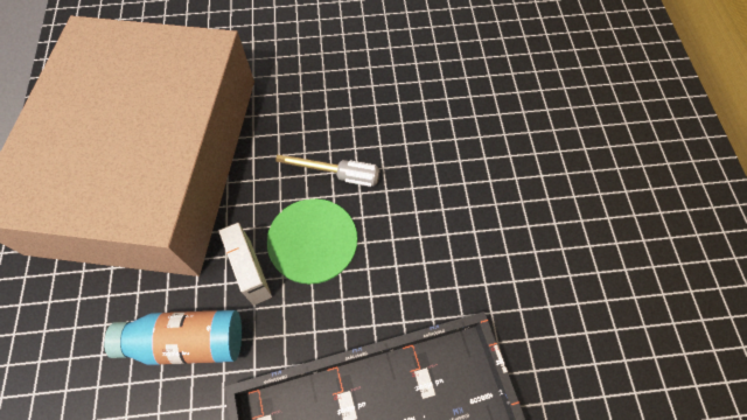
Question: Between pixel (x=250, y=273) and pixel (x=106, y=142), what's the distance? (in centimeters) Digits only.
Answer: 17.7

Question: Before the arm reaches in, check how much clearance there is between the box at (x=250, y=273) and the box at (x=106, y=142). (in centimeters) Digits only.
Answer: 2.4

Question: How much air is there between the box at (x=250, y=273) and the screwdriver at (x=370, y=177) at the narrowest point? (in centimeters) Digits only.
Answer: 8.7

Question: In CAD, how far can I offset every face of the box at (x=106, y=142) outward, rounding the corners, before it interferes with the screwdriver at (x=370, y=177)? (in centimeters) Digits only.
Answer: 5.0

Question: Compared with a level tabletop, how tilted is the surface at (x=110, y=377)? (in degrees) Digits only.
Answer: 0

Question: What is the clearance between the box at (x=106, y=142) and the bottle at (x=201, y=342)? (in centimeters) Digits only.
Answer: 4.0

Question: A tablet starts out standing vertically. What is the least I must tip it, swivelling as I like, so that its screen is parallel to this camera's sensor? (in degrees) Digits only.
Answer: 65

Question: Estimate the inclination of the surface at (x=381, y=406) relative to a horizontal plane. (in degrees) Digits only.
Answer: 0

